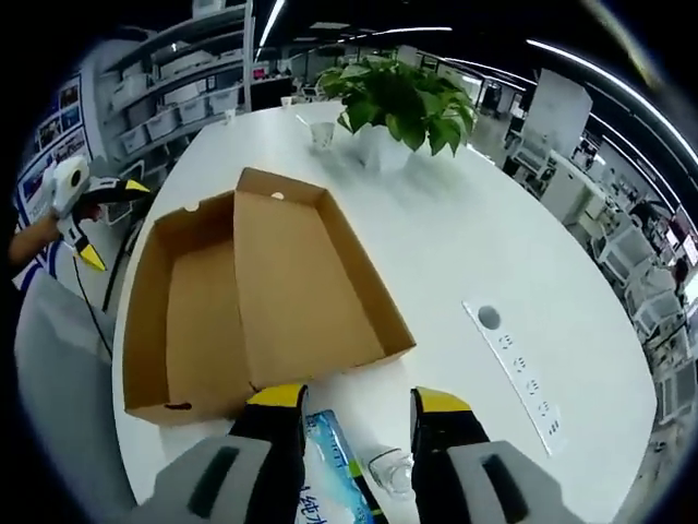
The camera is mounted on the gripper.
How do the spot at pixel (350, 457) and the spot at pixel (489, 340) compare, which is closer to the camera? The spot at pixel (350, 457)
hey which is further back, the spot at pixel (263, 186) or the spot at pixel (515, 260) The spot at pixel (515, 260)
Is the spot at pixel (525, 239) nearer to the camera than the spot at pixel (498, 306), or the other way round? The spot at pixel (498, 306)
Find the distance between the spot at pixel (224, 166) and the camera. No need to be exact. 533 millimeters
